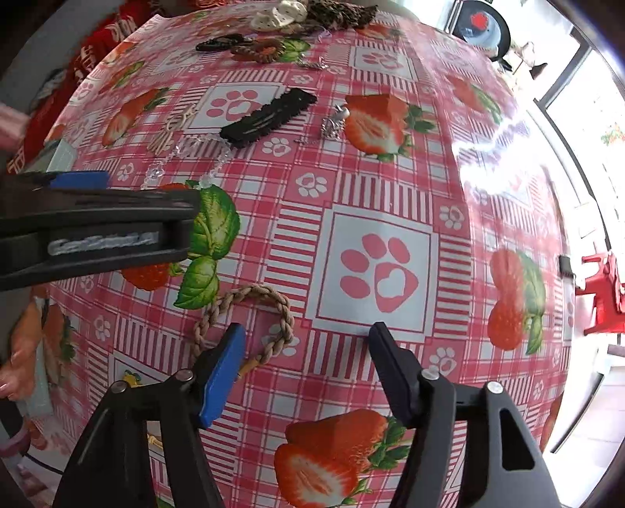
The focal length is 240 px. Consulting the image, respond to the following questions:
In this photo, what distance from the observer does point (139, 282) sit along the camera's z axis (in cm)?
12.8

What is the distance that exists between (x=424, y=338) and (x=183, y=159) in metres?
0.203

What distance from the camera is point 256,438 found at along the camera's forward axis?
0.360ft

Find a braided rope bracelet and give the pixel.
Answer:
(283, 312)

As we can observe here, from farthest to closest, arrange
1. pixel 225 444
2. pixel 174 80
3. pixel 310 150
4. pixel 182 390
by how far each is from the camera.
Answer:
pixel 174 80
pixel 310 150
pixel 225 444
pixel 182 390

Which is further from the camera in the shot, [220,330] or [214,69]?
[214,69]

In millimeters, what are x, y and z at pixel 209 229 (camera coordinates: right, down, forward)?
(-58, -23, 137)

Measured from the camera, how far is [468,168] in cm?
15.2

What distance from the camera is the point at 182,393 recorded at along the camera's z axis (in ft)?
0.212

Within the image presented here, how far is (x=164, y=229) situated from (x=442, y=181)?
17.4 cm

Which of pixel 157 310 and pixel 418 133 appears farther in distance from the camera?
pixel 418 133

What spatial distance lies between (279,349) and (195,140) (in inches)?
6.37

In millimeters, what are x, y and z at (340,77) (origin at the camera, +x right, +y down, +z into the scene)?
(33, -180, 175)

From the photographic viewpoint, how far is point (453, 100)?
6.89 inches

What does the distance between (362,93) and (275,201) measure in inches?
5.32

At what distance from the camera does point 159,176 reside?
146 mm

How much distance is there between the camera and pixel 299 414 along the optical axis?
0.114m

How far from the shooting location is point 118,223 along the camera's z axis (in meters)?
0.062
